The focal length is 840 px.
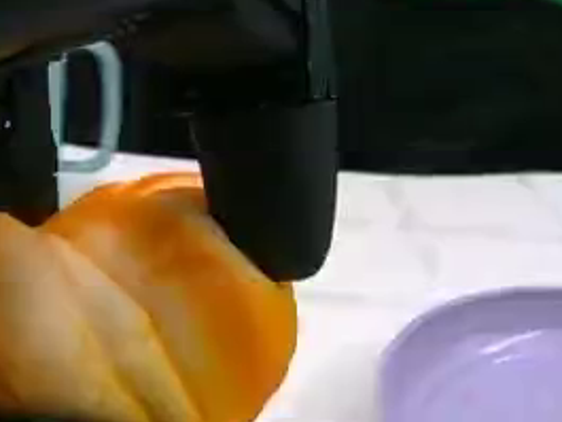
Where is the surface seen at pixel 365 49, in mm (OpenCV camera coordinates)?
(74, -144, 755)

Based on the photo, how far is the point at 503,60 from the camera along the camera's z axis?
2.543ft

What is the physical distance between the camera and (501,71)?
0.777 meters

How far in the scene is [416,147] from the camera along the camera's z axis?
0.784 meters

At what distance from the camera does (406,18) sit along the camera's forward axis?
0.754m

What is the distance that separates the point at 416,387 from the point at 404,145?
0.519 meters

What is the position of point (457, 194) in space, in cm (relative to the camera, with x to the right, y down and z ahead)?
(10.6, -1.0, 52.2)

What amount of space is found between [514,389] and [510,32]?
531mm

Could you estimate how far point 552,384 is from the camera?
0.311 metres

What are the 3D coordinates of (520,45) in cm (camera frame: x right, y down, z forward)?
(21.4, -15.0, 77.4)

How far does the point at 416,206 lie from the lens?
0.492 meters

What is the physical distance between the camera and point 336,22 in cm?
74.5

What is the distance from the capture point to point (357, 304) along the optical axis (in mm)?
369

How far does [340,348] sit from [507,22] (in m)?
0.522

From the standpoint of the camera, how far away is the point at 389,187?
1.699 feet
